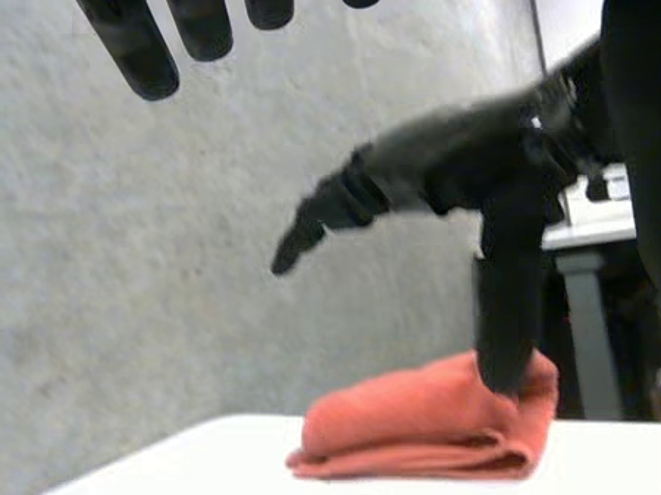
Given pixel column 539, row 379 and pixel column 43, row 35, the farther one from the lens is pixel column 43, row 35.
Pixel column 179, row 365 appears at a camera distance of 805 mm.
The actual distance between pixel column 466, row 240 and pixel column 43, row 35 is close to 1183 mm.
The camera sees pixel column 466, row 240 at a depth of 1609 mm.
